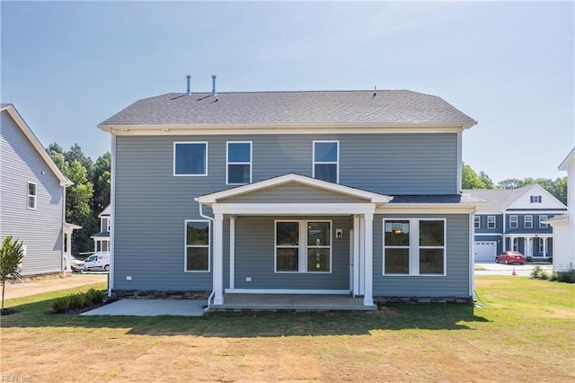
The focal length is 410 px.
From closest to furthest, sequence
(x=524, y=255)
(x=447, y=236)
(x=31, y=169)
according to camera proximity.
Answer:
(x=447, y=236) → (x=31, y=169) → (x=524, y=255)

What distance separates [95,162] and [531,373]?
188ft

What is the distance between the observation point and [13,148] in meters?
18.2

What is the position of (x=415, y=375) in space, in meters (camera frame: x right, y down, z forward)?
(1.86, 2.67, 5.98)

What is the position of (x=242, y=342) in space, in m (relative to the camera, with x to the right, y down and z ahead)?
(-0.85, 2.84, 7.72)

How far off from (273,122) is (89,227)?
4023cm

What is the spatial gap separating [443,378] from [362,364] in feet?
3.96

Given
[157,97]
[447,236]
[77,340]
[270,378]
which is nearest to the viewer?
[270,378]

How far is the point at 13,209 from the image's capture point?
18.0 meters

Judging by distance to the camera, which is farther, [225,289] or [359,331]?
[225,289]

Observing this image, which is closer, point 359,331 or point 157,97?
point 359,331

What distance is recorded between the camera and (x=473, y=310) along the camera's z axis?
10.9 metres

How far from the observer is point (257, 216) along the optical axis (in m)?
13.0

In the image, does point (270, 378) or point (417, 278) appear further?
point (417, 278)

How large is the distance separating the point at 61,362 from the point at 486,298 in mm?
12153

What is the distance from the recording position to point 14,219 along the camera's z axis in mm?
18109

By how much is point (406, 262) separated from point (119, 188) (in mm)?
9294

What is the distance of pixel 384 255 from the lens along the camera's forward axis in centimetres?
1220

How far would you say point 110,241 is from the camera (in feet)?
43.1

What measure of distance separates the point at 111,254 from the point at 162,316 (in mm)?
4076

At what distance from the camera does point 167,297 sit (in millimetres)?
12914

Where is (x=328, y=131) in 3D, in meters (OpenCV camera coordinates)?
(1.31, -1.91, 13.13)

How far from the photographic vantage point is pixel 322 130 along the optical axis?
13.1 metres
